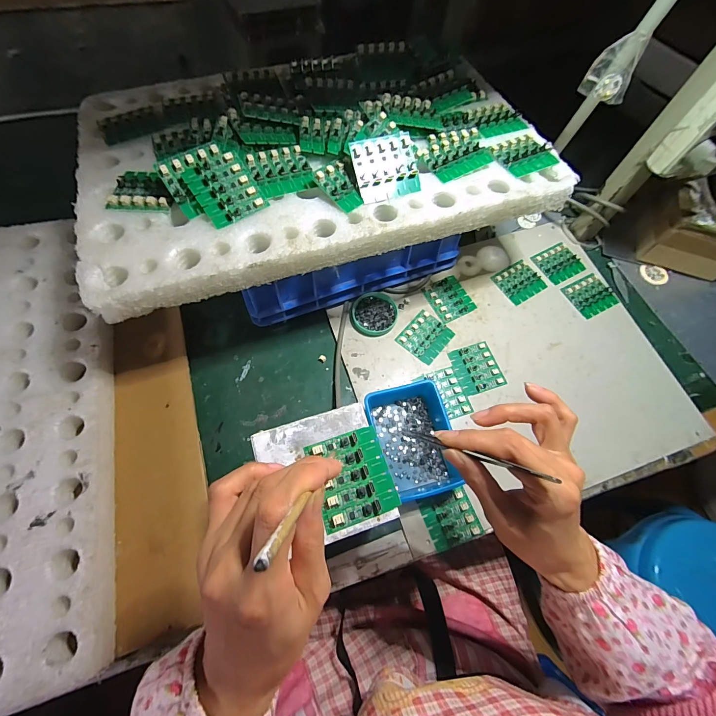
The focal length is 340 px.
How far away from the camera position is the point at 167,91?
0.464 metres

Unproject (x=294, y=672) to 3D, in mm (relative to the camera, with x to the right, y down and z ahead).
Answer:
(-79, 387, 405)

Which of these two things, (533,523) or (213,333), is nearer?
(533,523)

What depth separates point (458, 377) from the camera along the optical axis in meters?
0.477

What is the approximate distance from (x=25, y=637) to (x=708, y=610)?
1046 millimetres

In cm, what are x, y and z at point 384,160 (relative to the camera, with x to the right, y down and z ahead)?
(2.9, -21.4, 36.8)

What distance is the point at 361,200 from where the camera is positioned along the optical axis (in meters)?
0.368

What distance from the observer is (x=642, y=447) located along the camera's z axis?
1.458 feet

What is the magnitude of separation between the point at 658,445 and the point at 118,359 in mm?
727

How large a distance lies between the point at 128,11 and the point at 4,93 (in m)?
0.336

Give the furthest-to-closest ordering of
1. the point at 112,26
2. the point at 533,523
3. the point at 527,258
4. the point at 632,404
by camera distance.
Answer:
the point at 112,26
the point at 527,258
the point at 632,404
the point at 533,523

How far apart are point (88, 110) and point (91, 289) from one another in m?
0.307

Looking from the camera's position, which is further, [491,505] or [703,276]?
[703,276]

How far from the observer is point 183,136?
0.410m

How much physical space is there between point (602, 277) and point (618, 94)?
0.819 feet

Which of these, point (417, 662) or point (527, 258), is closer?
point (417, 662)

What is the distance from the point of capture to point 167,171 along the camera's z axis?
1.136ft

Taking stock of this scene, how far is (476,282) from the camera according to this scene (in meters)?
0.544

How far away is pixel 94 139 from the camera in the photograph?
41.3cm

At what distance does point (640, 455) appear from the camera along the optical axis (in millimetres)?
441

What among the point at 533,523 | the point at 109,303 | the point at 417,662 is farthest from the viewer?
the point at 417,662

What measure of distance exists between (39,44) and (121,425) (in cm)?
104.3

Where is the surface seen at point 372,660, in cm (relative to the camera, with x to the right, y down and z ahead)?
(1.7, 35.1, 38.3)
